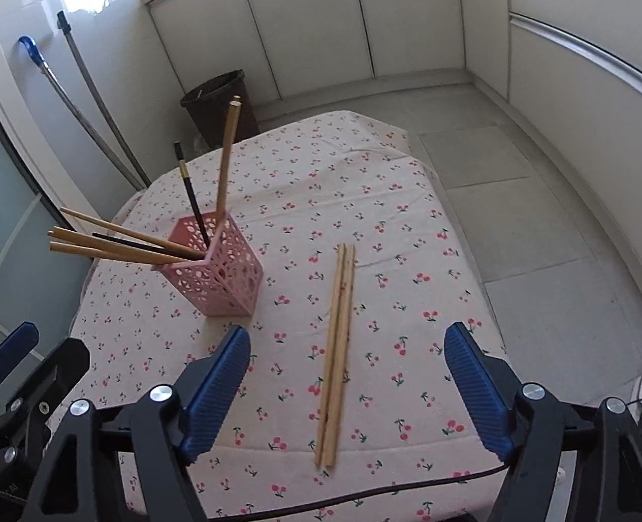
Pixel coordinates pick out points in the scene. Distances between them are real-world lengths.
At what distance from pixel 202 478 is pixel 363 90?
4.502 feet

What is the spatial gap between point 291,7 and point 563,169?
3.579 ft

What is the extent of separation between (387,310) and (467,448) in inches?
6.14

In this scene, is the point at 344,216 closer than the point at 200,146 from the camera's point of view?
Yes

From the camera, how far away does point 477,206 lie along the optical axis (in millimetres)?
698

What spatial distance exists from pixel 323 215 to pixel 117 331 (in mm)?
353

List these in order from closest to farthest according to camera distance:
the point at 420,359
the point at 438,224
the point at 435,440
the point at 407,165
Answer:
1. the point at 435,440
2. the point at 420,359
3. the point at 438,224
4. the point at 407,165

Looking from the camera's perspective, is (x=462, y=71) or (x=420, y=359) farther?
(x=462, y=71)

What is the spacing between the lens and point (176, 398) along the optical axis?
7.2cm

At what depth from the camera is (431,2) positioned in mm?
845

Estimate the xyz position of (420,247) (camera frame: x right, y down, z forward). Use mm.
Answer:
(113, -15, 342)

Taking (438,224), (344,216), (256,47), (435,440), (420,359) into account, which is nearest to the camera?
(435,440)

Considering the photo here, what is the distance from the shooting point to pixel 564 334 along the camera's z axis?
1.470 feet

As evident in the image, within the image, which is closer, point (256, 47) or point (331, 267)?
point (331, 267)

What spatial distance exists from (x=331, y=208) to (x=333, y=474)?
324 mm

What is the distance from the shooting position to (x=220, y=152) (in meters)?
0.617

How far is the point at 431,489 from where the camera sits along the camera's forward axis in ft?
0.625

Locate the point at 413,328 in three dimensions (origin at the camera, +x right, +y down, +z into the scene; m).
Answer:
(0.087, 0.065, 0.286)

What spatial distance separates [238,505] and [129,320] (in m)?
0.303

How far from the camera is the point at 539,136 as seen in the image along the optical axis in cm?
73.4

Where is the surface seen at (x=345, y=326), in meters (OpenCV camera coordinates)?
(0.024, 0.064, 0.305)

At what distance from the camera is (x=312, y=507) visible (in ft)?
0.668

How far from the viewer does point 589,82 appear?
39.3 centimetres
